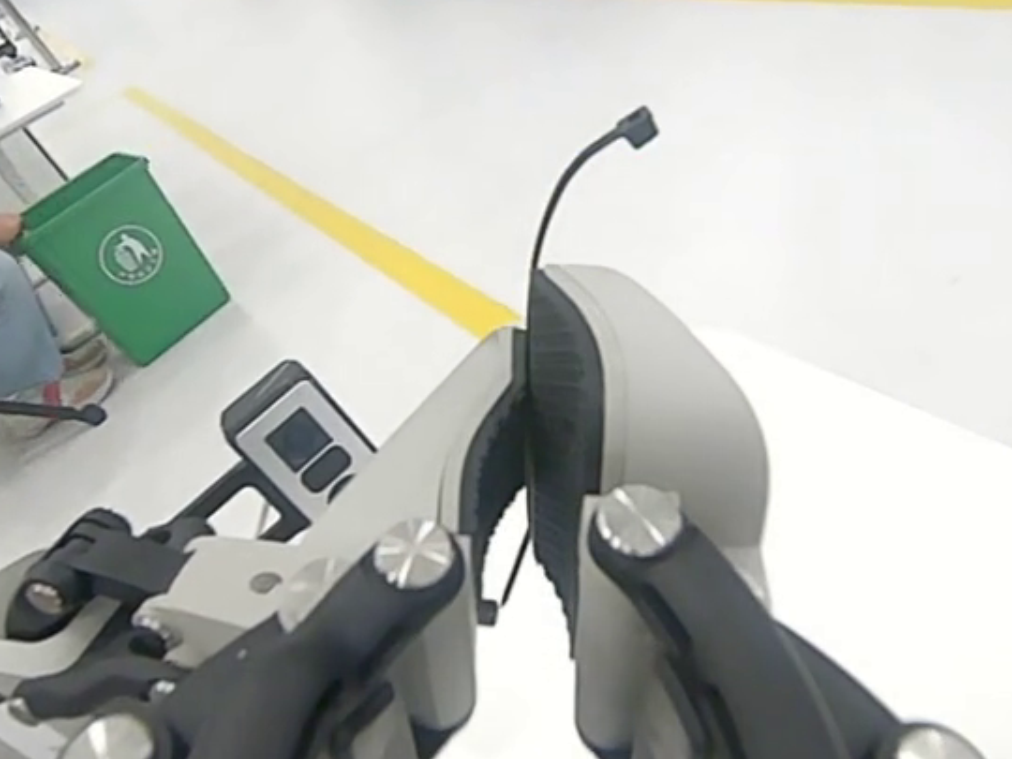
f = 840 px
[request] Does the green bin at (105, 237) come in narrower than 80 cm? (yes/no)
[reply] yes
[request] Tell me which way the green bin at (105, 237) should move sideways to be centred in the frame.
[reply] right
